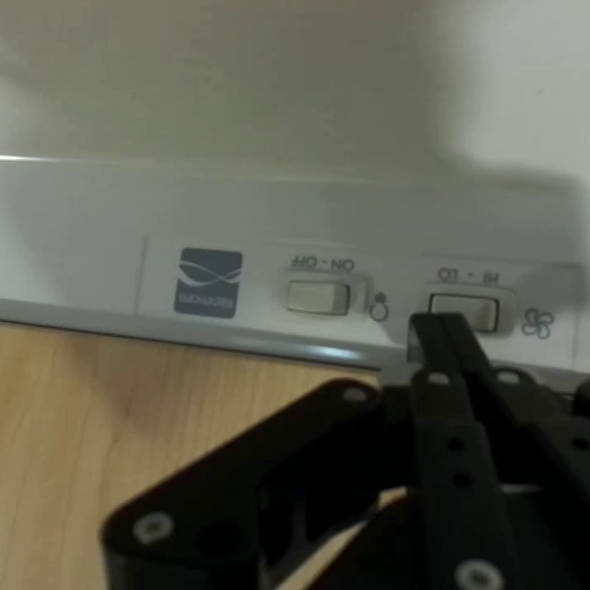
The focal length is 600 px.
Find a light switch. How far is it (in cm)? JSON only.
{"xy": [318, 297], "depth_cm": 19.5}
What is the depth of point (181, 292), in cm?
20.7
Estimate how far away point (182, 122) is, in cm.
19.0
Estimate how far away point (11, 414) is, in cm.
20.6
